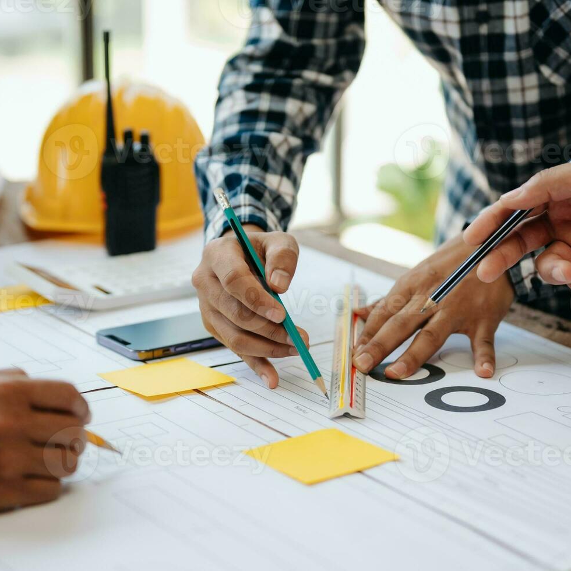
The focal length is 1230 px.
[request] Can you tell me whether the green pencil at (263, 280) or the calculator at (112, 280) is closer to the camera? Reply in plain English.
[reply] It looks like the green pencil is nearer.
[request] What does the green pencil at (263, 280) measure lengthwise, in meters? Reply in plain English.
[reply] Approximately 0.20 meters.
